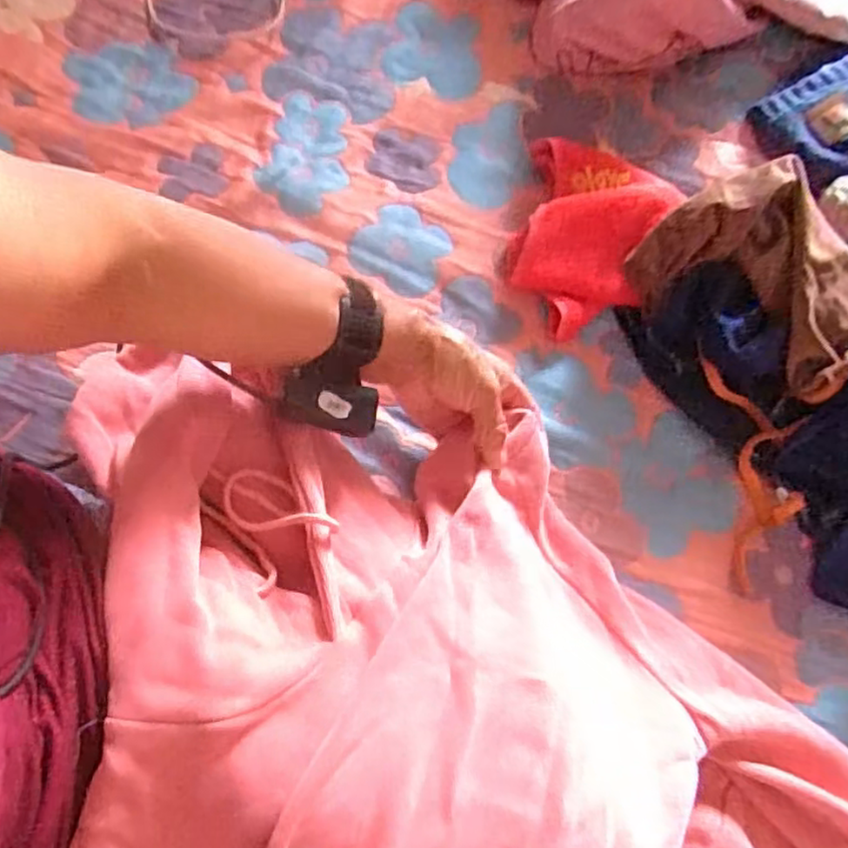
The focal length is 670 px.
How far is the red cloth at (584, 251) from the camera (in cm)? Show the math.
Edge pixels: (640, 167), (555, 338)
Physical size: about 16.3 cm
Size in the image = sqrt((640 - 555)^2 + (338 - 167)^2) = 191 px
Distance from the camera = focal length * physical size / size in the image = 670 * 16.3 / 191 = 57.2 cm
